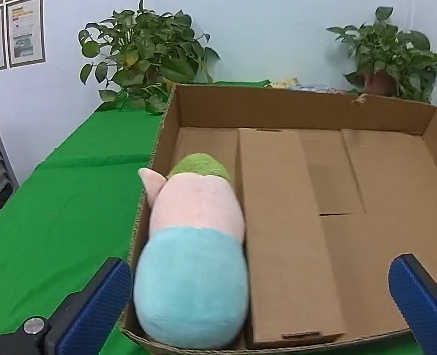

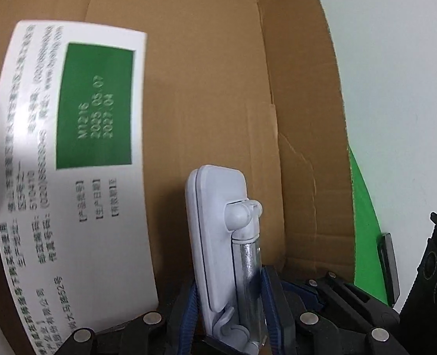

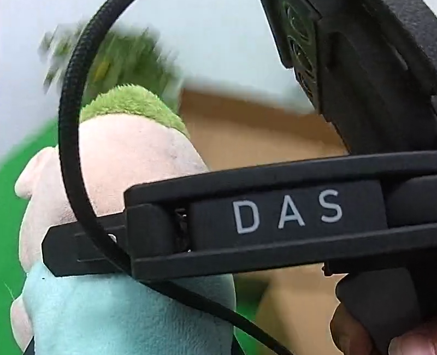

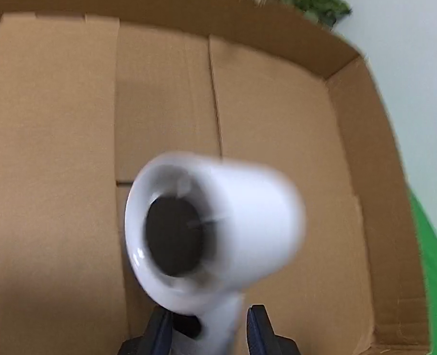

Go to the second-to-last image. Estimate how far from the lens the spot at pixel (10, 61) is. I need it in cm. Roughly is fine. 125 cm
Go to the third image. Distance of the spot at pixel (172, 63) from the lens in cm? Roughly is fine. 135 cm
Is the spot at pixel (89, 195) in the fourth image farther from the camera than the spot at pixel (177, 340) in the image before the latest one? Yes
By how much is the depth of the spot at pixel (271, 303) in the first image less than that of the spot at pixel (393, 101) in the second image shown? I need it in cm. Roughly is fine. 20 cm
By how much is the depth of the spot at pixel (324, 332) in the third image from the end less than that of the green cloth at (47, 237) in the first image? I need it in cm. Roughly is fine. 36 cm
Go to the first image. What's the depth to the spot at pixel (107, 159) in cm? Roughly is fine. 63 cm
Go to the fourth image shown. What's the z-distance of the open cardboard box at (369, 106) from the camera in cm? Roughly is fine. 29 cm
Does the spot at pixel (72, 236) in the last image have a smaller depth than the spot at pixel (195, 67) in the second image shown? Yes
